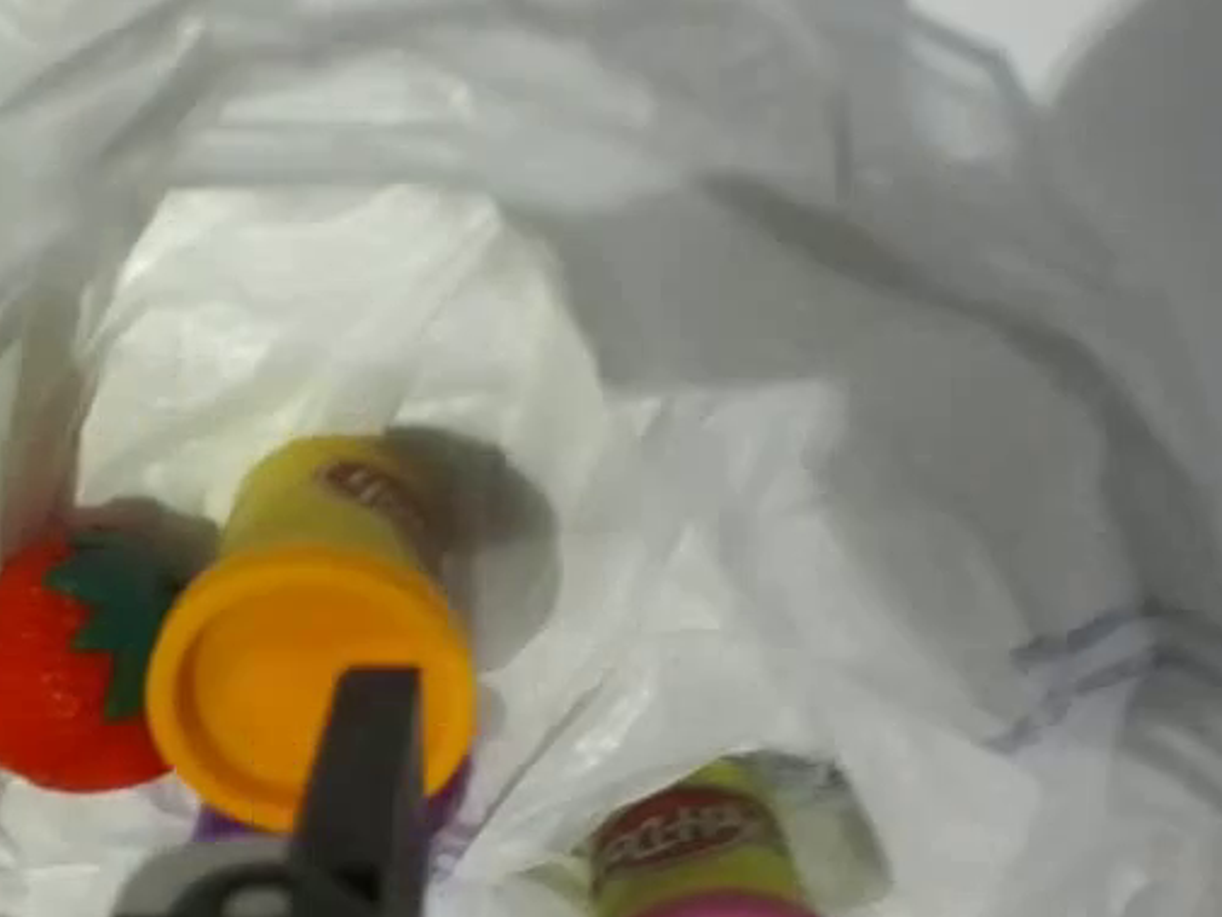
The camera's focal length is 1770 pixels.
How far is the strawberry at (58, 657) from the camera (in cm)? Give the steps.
Actual span: about 4.3 cm
Edges: (50, 788), (67, 532)
Apparent span = sqrt((67 - 50)^2 + (788 - 532)^2) = 257 px
Depth = focal length * actual span / apparent span = 1770 * 4.3 / 257 = 29.6 cm
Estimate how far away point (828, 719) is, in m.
0.332
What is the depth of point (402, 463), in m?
0.309
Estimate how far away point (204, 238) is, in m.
0.292
